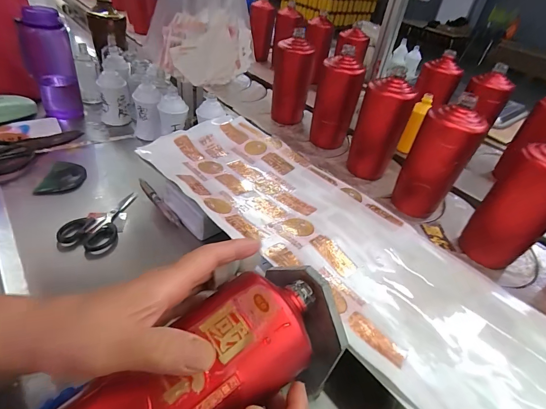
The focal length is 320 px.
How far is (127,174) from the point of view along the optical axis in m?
0.56

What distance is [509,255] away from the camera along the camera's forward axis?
0.44 meters

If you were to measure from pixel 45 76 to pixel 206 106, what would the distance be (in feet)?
1.11

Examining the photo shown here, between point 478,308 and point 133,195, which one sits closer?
point 478,308

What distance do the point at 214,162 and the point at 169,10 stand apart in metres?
0.26

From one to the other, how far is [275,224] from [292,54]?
0.42 meters

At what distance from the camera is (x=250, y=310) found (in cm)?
21.2

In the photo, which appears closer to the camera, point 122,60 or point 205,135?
point 205,135

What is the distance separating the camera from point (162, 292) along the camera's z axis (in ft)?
0.65

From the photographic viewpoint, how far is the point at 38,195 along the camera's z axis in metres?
0.48

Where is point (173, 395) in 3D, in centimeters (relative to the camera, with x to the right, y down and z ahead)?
(-5.8, 11.2, 18.4)

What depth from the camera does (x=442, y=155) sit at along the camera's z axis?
45.1 cm

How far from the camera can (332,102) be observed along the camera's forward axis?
0.63 m

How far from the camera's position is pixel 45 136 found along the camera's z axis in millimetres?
594

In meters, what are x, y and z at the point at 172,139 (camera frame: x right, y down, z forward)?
(-0.171, -0.110, 0.537)

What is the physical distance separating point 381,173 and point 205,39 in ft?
1.29

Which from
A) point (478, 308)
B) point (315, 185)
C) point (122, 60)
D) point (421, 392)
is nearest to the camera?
point (421, 392)

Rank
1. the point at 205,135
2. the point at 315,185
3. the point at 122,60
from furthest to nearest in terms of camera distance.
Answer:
the point at 122,60 > the point at 205,135 > the point at 315,185

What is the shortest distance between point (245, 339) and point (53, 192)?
0.44 meters

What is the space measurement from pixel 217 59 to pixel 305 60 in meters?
0.21

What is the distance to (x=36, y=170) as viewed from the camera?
1.697 feet

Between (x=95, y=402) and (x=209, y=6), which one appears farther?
(x=209, y=6)

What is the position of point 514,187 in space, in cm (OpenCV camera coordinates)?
(31.3, -2.2, 40.9)
